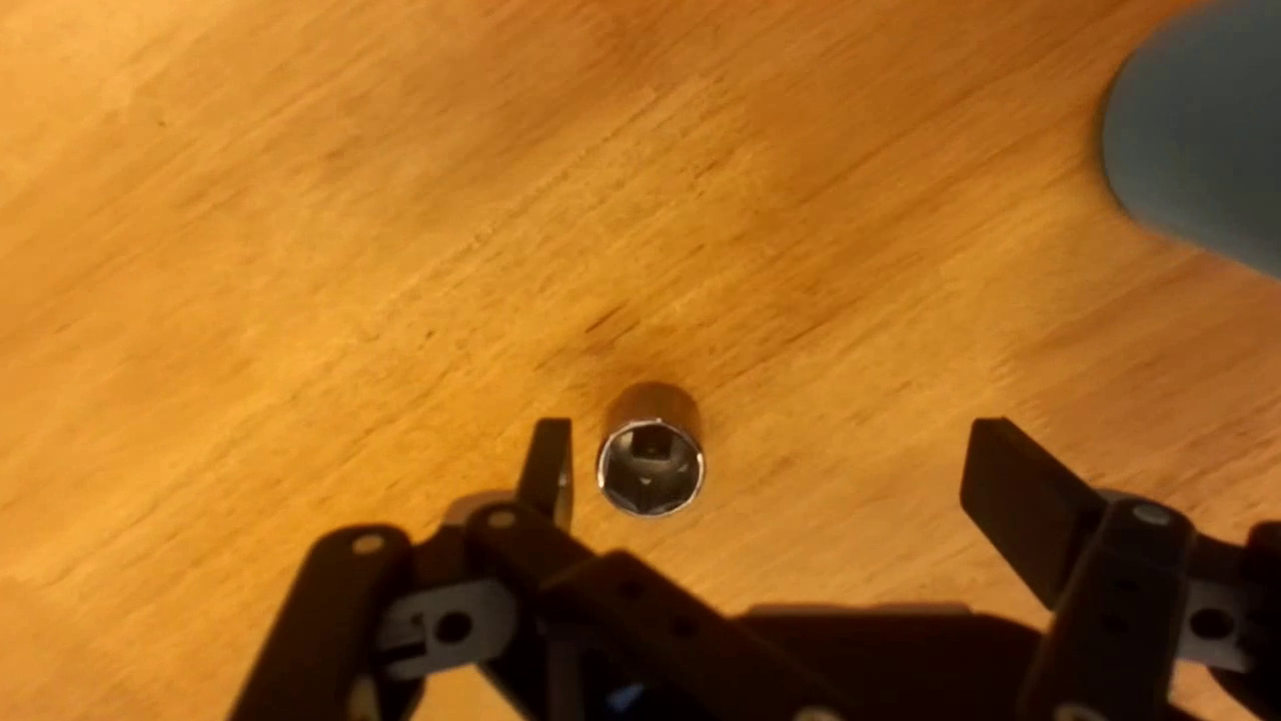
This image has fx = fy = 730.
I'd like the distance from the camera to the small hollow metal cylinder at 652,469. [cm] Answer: The estimated depth of the small hollow metal cylinder at 652,469 from the camera is 18.5 cm.
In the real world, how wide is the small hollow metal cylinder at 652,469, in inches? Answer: The small hollow metal cylinder at 652,469 has a width of 1.0 in.
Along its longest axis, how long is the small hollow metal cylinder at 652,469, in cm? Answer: Taking its longest dimension, the small hollow metal cylinder at 652,469 measures about 3.6 cm.
